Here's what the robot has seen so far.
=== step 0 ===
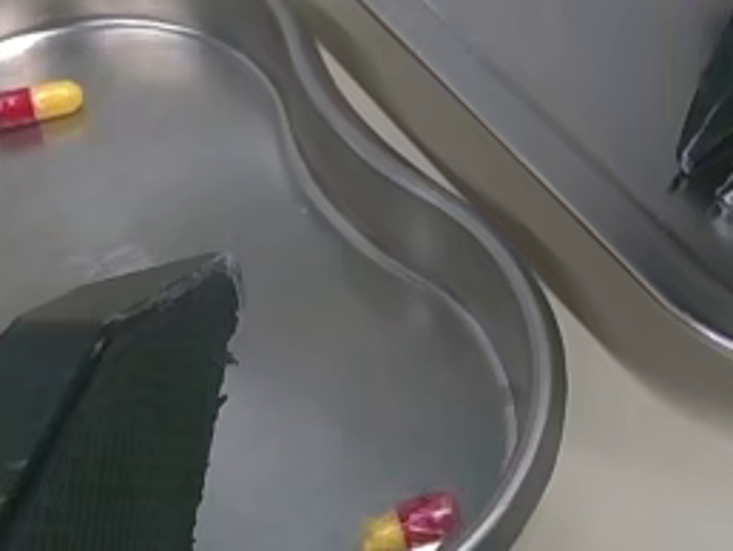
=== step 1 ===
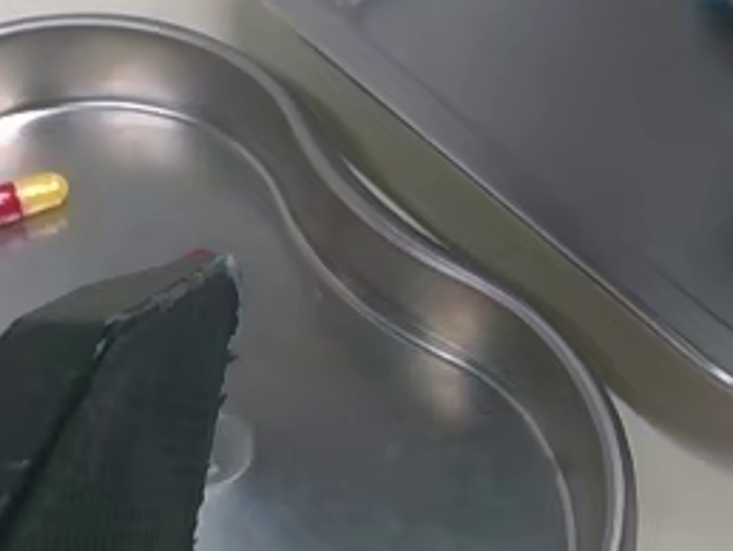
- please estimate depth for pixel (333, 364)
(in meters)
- 0.221 metres
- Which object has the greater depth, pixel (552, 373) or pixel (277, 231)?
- pixel (277, 231)
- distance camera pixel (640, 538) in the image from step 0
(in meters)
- 0.182 metres
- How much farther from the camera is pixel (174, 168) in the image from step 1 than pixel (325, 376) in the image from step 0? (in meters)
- 0.041 metres
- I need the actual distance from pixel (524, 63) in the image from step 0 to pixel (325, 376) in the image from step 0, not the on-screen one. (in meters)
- 0.095 metres
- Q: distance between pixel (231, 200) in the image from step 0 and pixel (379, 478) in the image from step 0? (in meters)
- 0.072 metres
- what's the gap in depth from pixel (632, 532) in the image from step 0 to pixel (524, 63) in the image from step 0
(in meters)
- 0.075 metres
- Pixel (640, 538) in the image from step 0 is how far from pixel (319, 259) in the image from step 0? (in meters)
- 0.083 metres
